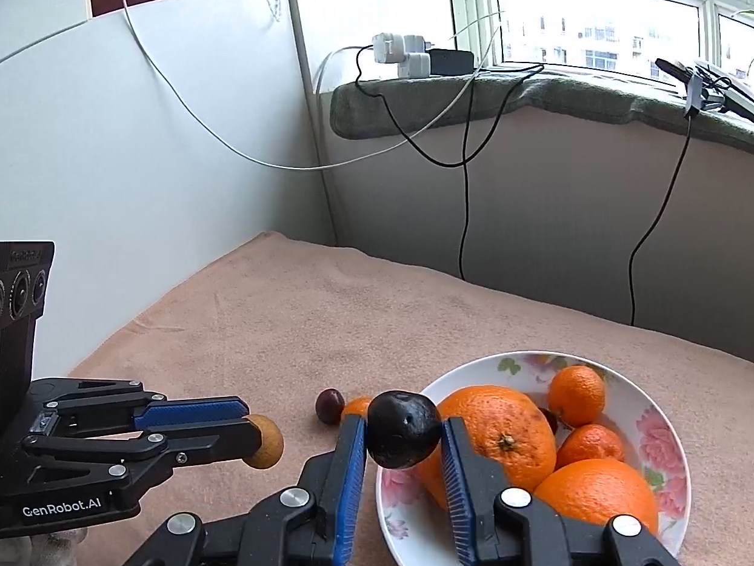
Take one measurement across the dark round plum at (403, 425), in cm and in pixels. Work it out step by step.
True size: about 2.5 cm
Edges: (403, 390), (403, 468)
Size in the image = 468 - 390 = 78 px
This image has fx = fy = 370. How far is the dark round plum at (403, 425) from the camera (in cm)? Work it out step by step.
Distance from the camera = focal length * true size / size in the image = 370 * 2.5 / 78 = 11.9 cm
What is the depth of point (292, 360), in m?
0.311
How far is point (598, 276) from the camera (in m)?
0.407
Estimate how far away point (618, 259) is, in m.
0.379
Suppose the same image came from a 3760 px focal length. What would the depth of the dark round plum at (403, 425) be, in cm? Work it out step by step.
Distance from the camera = focal length * true size / size in the image = 3760 * 2.5 / 78 = 120.5 cm
